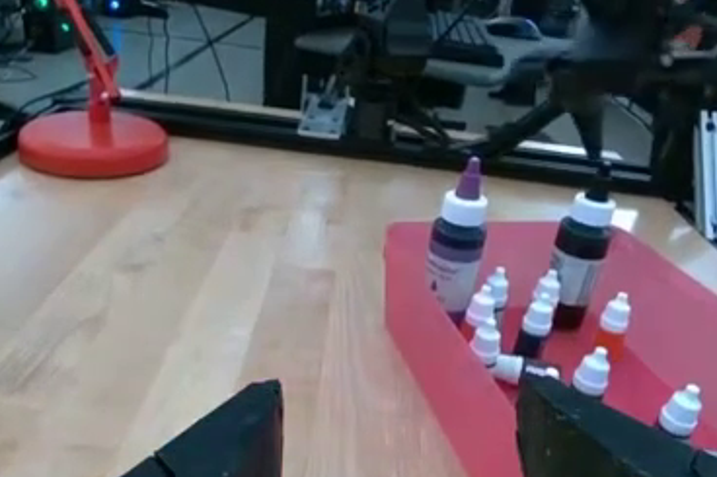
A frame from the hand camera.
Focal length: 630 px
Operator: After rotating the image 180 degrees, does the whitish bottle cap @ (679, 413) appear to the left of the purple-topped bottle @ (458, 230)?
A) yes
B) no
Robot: A) yes
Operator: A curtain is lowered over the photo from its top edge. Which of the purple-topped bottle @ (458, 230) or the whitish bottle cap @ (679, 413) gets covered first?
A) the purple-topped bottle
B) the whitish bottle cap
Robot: A) the purple-topped bottle
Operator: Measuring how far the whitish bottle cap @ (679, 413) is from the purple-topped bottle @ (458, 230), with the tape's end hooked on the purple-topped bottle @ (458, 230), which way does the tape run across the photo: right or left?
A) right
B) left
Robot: A) right
